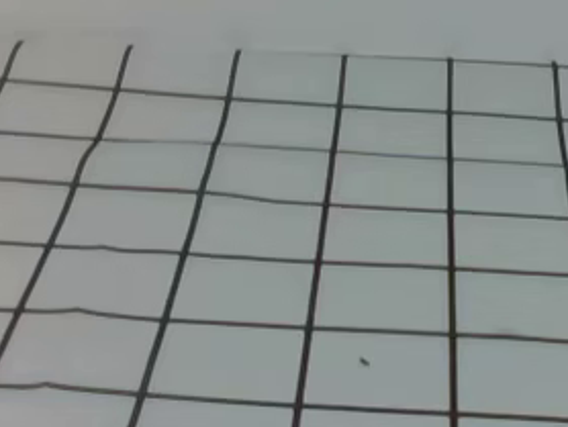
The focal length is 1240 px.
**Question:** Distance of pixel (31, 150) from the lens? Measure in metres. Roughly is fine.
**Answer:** 0.50 m

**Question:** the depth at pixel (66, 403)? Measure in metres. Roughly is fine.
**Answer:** 0.37 m

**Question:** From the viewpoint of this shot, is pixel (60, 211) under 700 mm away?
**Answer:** yes

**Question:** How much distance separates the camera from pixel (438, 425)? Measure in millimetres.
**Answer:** 363 mm

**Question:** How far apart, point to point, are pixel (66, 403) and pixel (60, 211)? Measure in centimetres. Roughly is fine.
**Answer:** 11 cm

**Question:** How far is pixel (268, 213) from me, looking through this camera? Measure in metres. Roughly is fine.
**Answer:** 0.47 m

